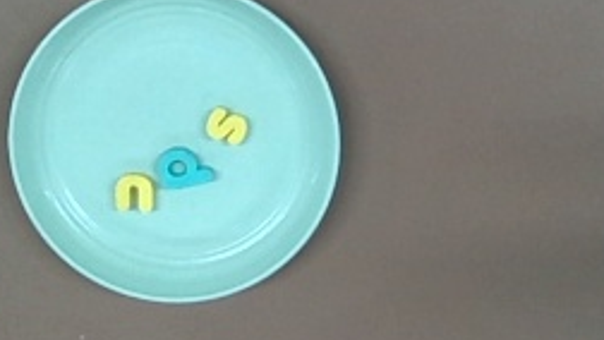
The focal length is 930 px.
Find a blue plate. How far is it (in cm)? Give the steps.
Position in the image: (118, 92)
Opposite edges: (10, 142), (339, 142)
Size in pixels = 339 − 10 = 329 px
Physical size ≈ 19.9 cm
Distance = focal length × physical size ÷ size in pixels = 930 × 19.9 ÷ 329 = 56.3 cm
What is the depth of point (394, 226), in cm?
59.1
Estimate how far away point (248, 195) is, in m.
0.584
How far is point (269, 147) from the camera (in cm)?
57.7
